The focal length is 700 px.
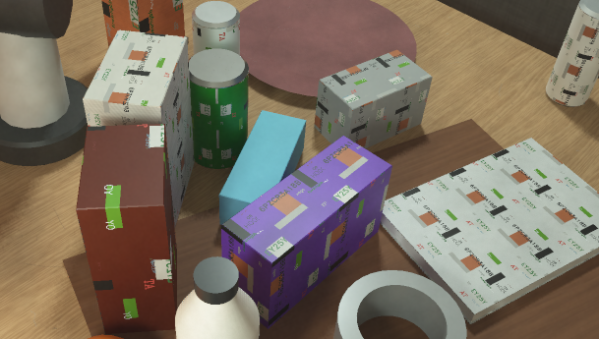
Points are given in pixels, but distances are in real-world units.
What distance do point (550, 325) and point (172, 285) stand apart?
0.350 metres

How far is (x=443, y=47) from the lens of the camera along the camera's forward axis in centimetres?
97.8

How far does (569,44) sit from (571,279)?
305 mm

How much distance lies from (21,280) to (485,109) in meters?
0.577

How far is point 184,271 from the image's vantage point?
0.672 meters

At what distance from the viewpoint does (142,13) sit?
82.6cm

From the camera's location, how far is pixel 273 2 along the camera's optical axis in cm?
101.1

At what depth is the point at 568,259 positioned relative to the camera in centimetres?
69.3

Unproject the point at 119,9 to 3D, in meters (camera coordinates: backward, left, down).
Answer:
(-0.842, 0.218, -0.194)

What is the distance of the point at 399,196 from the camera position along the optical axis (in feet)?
2.427

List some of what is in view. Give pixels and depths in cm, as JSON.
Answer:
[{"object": "block", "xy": [263, 161], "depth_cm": 72.4}, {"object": "bottle", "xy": [217, 338], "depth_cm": 47.2}, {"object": "box", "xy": [129, 226], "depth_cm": 52.1}]

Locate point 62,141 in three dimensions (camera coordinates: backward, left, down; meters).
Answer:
(-0.753, 0.258, -0.030)

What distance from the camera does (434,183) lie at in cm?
75.7

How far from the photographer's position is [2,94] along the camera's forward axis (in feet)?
2.384

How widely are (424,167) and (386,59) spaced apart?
136 mm
